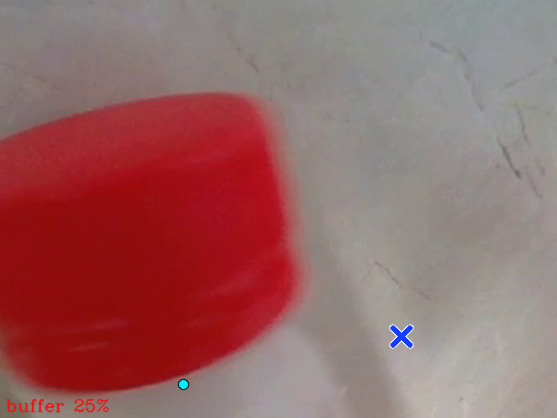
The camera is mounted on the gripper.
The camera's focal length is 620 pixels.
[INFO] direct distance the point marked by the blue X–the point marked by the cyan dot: 0.04 m
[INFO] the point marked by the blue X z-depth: 0.10 m
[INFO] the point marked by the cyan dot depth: 0.08 m
